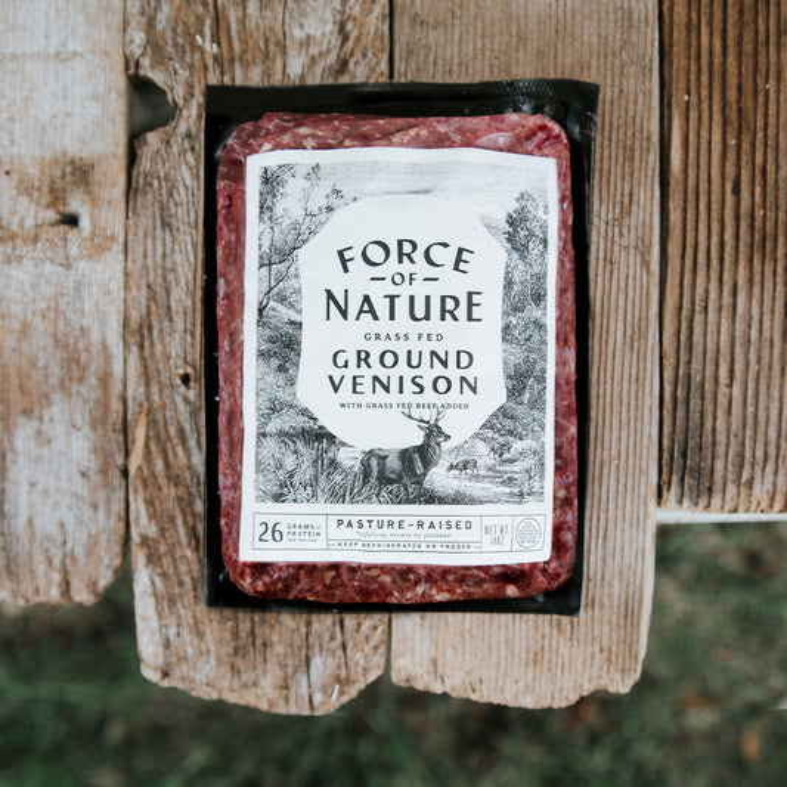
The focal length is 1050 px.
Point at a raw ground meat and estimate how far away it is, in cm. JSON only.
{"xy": [231, 365], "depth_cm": 37.8}
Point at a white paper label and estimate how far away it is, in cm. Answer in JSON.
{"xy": [399, 358], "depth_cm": 37.0}
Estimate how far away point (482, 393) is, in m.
0.370
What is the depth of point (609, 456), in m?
0.393
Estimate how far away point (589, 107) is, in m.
0.382
